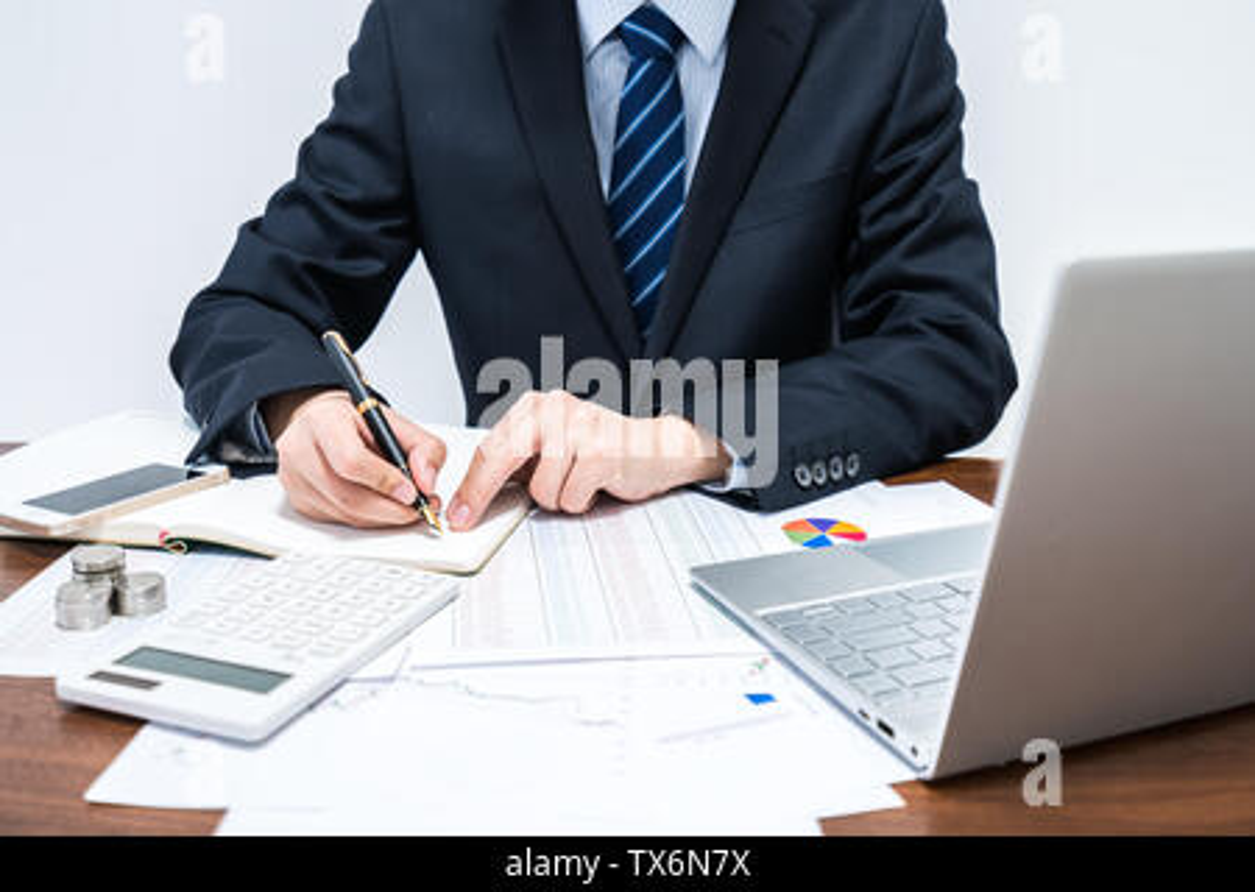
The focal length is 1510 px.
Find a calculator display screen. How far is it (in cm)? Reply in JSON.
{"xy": [204, 670], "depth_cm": 66.6}
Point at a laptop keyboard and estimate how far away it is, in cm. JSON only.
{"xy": [888, 639], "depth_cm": 68.8}
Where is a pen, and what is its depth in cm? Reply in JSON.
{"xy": [375, 416], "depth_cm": 87.6}
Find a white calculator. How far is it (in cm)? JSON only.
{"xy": [260, 645], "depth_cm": 68.7}
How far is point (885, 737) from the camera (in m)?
0.633
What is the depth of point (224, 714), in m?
0.633
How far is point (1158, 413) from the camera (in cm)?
55.0
